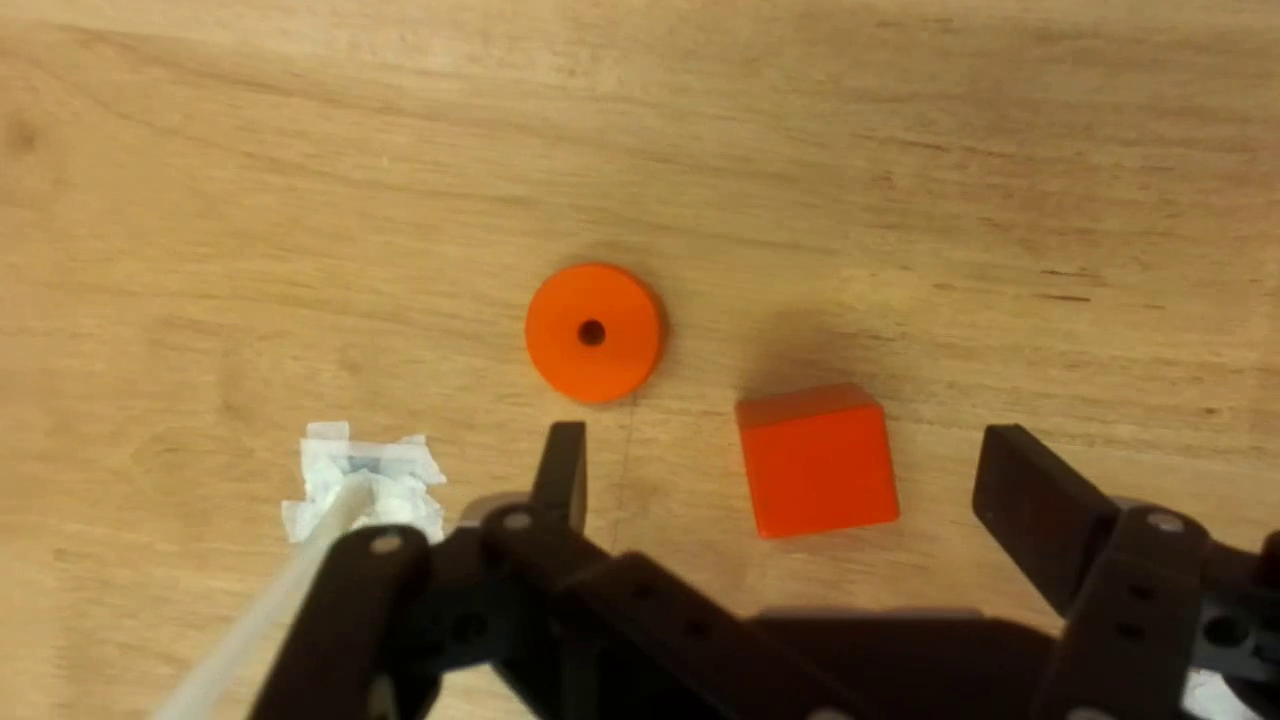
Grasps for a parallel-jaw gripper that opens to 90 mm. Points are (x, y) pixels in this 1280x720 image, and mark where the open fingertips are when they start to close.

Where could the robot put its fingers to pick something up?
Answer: [[701, 464], [912, 427]]

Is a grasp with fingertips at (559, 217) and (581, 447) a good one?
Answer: Yes

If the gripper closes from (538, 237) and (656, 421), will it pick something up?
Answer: Yes

